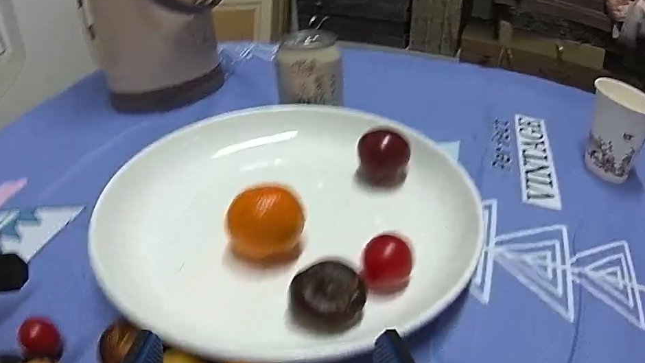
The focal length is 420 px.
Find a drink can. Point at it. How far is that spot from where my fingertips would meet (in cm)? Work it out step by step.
Where the fingertips would meet: at (270, 349), depth ≈ 12.9 cm
Drink can: at (309, 55), depth ≈ 35.2 cm
Ahead = object depth - fingertip depth = 35.2 - 12.9 = 22.3 cm
Right of the fingertips ≈ 3.7 cm
Down from the fingertips ≈ -19.5 cm
Total distance = √(ahead² + right² + down²) = √(22.3² + 3.7² + (-19.5)²) = 29.9 cm
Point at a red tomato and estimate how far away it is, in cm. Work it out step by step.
Position in the image: (385, 263)
Edges: (387, 234), (387, 291)
Apparent size = 291 - 234 = 57 px
True size ≈ 3.2 cm
Depth = focal length · true size / apparent size = 420 · 3.2 / 57 = 23.6 cm
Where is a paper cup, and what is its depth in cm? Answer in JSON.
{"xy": [622, 121], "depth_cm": 26.3}
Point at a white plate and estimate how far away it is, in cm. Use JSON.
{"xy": [164, 263], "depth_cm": 26.8}
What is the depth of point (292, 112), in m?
0.36
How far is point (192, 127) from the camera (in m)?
0.35
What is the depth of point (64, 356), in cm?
22.6
